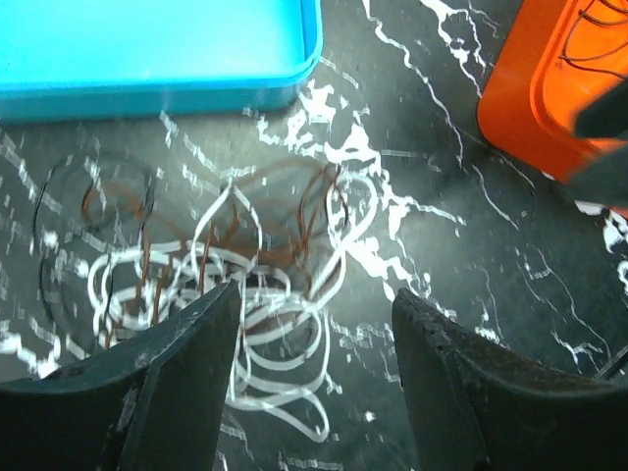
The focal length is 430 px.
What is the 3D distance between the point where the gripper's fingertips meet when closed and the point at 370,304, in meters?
0.127

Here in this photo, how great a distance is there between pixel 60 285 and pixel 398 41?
24.3cm

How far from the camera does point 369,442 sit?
27.7 cm

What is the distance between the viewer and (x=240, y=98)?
21.8cm

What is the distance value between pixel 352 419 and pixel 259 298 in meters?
0.101

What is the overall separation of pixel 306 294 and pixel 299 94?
0.120 metres

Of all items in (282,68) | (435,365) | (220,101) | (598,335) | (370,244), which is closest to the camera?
(435,365)

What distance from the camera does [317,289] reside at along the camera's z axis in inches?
10.31

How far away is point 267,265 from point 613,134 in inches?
7.28

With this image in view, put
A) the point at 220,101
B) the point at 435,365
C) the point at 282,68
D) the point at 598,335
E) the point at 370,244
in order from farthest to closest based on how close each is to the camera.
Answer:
the point at 598,335, the point at 370,244, the point at 282,68, the point at 220,101, the point at 435,365

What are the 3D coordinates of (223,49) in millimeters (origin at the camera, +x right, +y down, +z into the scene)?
(-51, -105, 240)

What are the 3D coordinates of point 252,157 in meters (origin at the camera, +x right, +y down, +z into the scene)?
(-0.036, -0.045, 0.249)

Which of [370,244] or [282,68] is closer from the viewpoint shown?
[282,68]

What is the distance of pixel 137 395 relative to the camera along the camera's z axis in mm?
66

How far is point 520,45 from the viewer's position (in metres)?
0.248

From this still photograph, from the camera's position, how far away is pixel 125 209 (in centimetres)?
24.0

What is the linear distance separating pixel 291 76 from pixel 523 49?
0.475 feet

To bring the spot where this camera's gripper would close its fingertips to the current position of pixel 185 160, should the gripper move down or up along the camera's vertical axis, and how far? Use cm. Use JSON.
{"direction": "up", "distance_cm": 6.2}

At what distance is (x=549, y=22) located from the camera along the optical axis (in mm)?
229

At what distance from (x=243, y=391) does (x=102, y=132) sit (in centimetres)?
17.1

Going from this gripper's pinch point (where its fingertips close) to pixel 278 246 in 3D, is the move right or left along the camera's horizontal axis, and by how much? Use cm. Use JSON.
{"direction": "left", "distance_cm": 2.1}

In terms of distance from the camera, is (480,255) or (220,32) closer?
(220,32)

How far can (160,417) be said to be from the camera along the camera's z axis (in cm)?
7.5

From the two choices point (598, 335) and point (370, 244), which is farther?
point (598, 335)

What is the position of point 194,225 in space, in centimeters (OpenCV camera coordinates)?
(-6.9, -0.6, 24.7)

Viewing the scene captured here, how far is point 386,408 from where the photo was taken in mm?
276

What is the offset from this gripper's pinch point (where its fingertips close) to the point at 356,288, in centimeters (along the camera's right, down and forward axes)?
(2.7, 1.4, 11.7)
